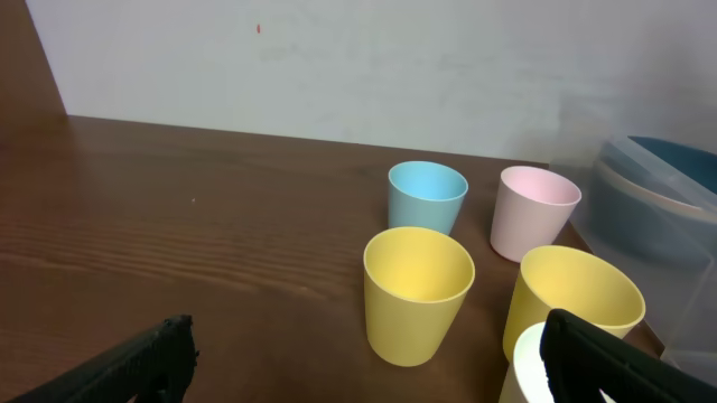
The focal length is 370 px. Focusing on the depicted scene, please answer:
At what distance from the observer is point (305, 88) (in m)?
0.559

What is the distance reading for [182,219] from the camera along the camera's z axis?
1.306 ft

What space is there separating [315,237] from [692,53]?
0.556 m

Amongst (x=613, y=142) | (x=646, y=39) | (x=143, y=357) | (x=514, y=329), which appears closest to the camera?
(x=143, y=357)

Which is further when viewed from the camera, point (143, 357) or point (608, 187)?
point (608, 187)

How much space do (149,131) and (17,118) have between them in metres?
0.180

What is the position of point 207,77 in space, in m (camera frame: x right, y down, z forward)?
(-0.238, -0.194, 0.564)

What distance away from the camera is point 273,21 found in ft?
1.678

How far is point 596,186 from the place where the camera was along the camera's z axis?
0.386 meters

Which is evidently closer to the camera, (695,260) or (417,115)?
(695,260)

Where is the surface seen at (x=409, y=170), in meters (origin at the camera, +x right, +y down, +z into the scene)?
(0.049, -0.032, 0.369)

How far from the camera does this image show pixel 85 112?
61.5cm

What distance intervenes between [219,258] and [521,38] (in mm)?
474

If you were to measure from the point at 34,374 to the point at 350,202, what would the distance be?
32.0cm

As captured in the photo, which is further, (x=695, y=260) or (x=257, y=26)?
(x=257, y=26)

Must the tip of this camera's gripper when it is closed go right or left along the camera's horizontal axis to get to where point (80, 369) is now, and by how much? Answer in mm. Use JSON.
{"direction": "left", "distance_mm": 49}

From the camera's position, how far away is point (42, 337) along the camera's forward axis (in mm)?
265

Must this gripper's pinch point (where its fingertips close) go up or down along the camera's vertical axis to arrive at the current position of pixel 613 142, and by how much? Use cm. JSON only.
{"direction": "up", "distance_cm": 9.2}

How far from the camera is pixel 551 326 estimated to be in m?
0.079

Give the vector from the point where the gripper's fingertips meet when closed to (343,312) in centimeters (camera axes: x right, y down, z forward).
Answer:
(-1.4, 6.0, 21.3)

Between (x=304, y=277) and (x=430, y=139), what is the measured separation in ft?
1.124

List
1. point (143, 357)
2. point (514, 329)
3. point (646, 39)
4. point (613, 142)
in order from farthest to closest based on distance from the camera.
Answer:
1. point (646, 39)
2. point (613, 142)
3. point (514, 329)
4. point (143, 357)

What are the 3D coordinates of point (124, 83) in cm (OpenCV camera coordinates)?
(-38.0, -19.2, 58.1)

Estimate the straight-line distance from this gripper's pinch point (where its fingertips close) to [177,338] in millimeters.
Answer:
44

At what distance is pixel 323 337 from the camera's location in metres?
0.286

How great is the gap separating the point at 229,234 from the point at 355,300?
6.21 inches

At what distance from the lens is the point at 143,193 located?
1.431 ft
